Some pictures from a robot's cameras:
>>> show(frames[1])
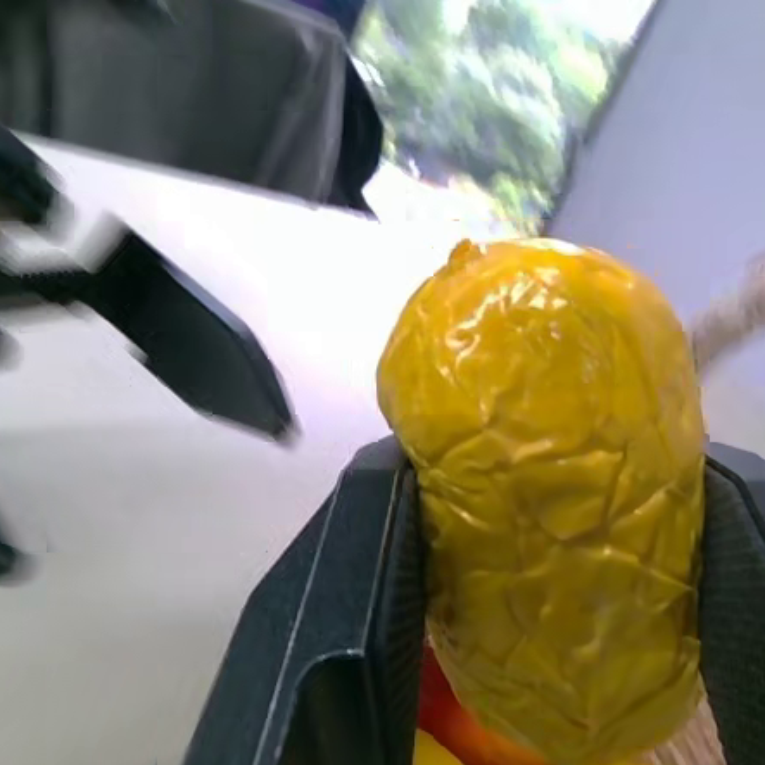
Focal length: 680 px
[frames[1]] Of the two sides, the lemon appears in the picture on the right.
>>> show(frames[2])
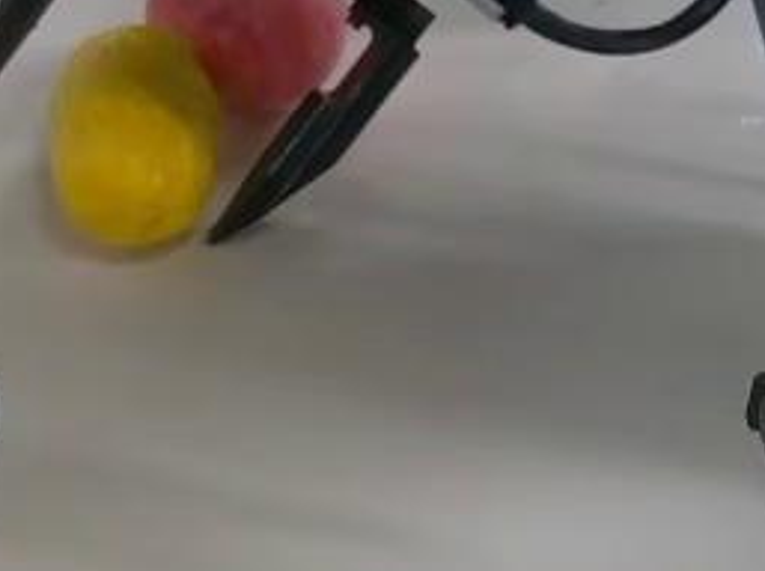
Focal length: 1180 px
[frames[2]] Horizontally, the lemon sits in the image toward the left.
